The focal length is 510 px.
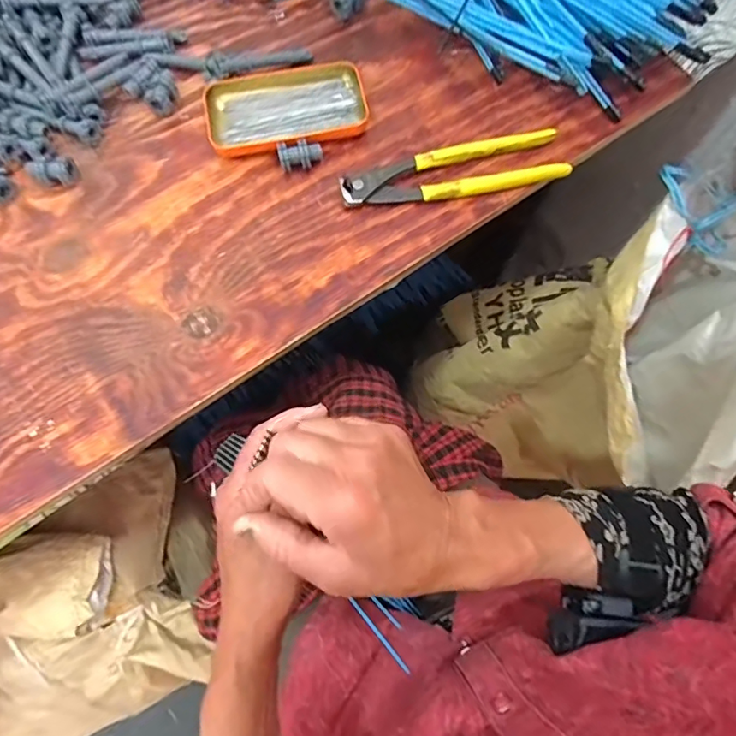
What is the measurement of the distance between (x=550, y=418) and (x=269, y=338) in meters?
0.614

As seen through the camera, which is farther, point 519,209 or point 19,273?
point 519,209

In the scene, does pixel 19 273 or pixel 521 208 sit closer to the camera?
pixel 19 273

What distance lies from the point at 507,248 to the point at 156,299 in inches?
34.61

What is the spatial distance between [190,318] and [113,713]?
786 millimetres

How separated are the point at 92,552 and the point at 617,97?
0.748 m

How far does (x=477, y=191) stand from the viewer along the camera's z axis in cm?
44.9

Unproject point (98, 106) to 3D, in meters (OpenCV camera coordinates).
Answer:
(-0.250, -0.243, 0.472)

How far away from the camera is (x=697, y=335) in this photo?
2.075 feet

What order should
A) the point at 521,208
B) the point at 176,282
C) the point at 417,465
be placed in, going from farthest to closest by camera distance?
the point at 521,208, the point at 176,282, the point at 417,465

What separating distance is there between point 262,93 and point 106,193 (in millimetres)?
173

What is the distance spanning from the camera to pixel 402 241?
1.456 ft

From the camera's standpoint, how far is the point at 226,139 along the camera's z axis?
46.8 cm

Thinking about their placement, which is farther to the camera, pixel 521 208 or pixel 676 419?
pixel 521 208

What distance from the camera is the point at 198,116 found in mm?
491

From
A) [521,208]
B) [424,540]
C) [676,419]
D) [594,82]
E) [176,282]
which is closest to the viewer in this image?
[424,540]

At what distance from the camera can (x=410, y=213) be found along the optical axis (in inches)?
17.89

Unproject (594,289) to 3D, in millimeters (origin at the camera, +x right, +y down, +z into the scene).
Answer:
(277, -96, 622)

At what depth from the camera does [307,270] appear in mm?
437

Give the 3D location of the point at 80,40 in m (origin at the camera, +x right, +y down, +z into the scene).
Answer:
(-0.285, -0.325, 0.505)

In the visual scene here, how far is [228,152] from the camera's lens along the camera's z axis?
18.12 inches

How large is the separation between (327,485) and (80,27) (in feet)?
1.759

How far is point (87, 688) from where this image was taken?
0.782 metres
